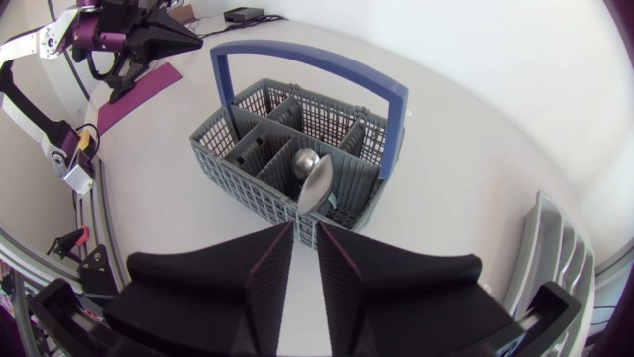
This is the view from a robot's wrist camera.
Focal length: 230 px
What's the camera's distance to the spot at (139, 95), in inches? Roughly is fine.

Somewhere near 22 inches.

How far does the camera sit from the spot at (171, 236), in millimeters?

About 293 millimeters from the camera.

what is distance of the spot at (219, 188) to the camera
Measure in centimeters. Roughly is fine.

Around 34 centimeters.

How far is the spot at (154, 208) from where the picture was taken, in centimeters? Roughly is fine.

32 centimeters or so.

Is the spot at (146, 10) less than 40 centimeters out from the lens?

Yes

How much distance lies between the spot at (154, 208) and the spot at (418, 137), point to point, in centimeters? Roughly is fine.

Estimated: 51 centimeters.

